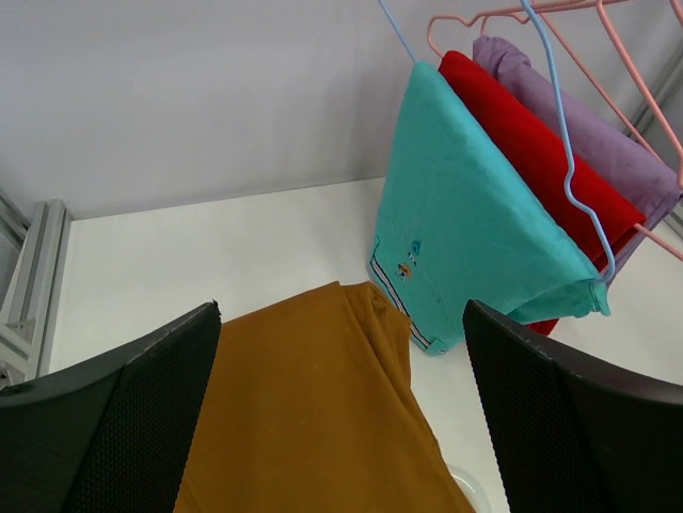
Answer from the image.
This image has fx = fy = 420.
If the teal cloth near (463,232) had to be moved to sit on the centre marker, should it go left or right?
A: left B: right
A: left
Would a gripper entering from the right border of the photo reach the lilac cloth near (641,179) sooner than one entering from the left border?
A: no B: yes
B: yes
